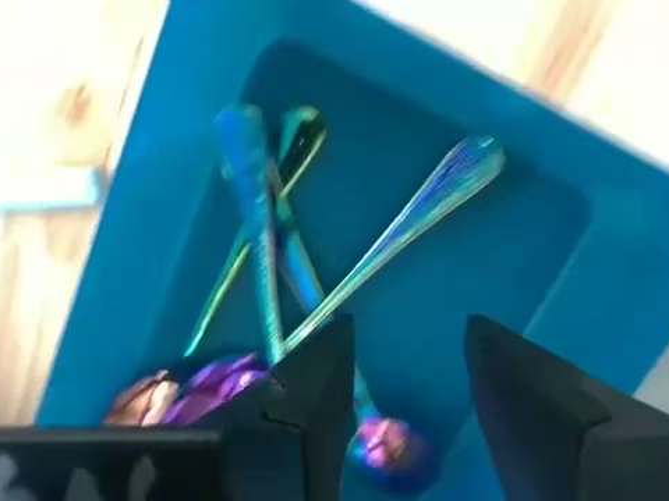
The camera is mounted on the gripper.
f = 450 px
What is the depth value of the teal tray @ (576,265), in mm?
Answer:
199 mm.
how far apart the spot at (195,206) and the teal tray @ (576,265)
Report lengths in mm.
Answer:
172 mm.
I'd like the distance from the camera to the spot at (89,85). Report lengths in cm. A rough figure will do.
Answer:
19 cm.
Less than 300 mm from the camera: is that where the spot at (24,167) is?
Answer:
Yes.
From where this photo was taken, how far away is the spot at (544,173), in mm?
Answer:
192 mm.
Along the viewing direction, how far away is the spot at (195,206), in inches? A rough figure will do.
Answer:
8 in.
